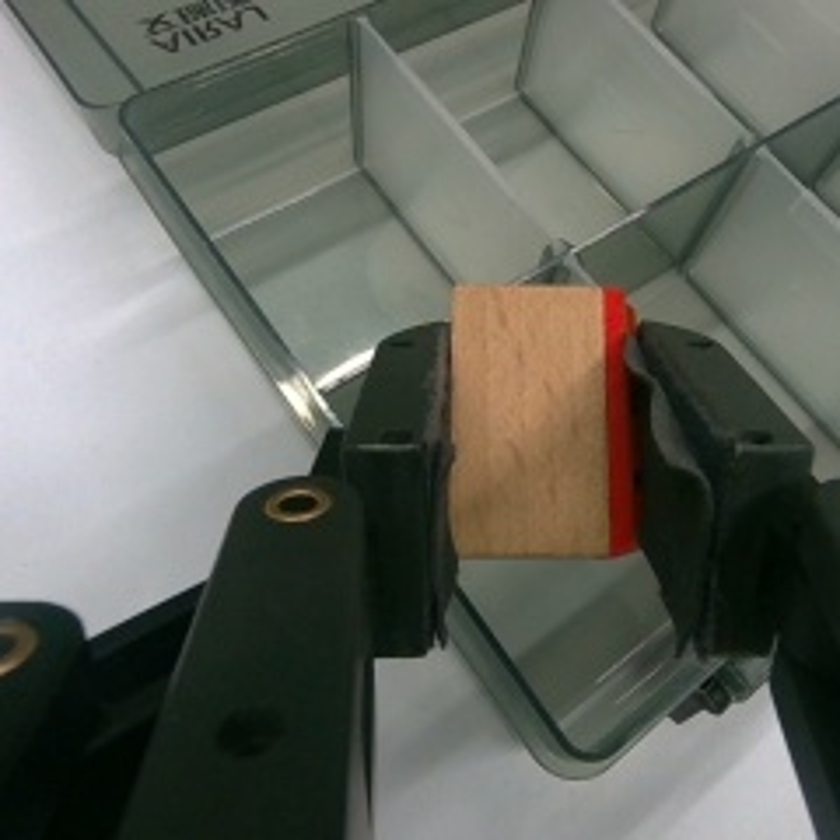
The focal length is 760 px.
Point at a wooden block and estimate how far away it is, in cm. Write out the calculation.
Pixel: (537, 404)
Endpoints: (540, 288), (540, 554)
Apparent span = 554 - 288 = 266 px
Actual span: about 3.2 cm
Distance from the camera = focal length * actual span / apparent span = 760 * 3.2 / 266 = 9.1 cm
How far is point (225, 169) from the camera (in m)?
0.170
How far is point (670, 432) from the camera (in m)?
0.083
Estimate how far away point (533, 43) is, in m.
0.178
